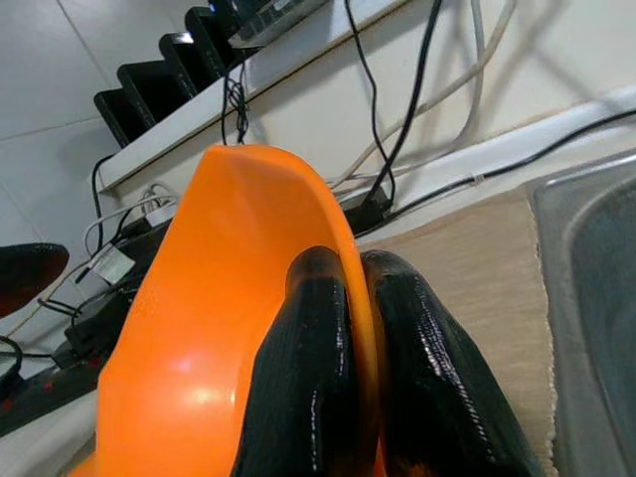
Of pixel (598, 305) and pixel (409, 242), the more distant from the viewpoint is pixel (409, 242).
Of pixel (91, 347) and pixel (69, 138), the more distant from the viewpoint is pixel (69, 138).
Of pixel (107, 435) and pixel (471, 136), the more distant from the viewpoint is pixel (471, 136).
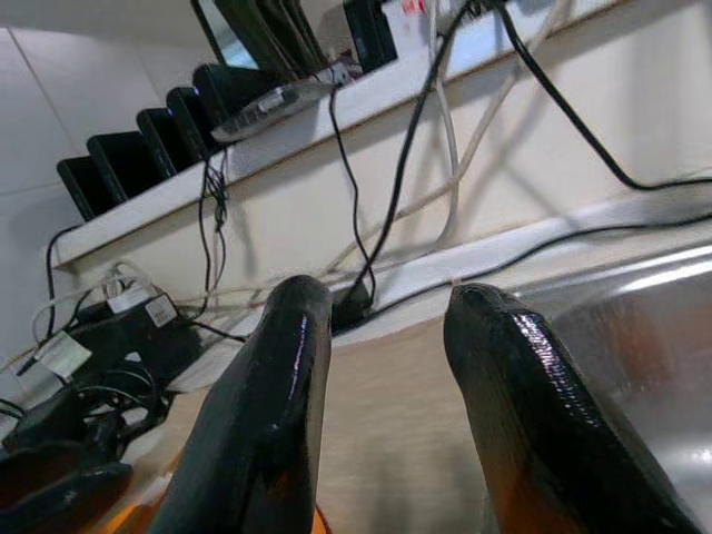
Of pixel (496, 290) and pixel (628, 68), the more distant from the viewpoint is pixel (628, 68).
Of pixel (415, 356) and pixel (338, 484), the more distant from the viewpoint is pixel (415, 356).
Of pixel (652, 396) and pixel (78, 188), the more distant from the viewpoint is pixel (78, 188).
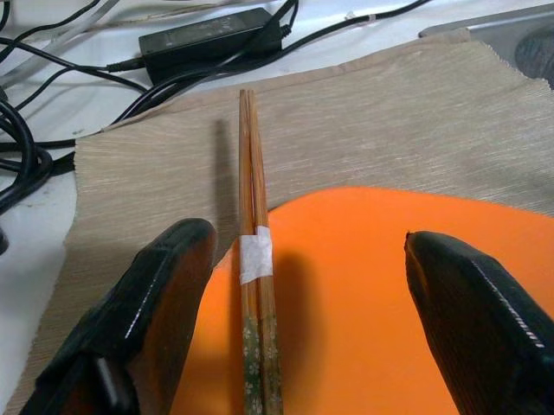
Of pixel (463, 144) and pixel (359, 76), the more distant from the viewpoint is pixel (359, 76).
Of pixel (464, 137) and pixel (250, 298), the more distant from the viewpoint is pixel (464, 137).
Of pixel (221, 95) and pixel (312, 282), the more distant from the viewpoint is pixel (221, 95).
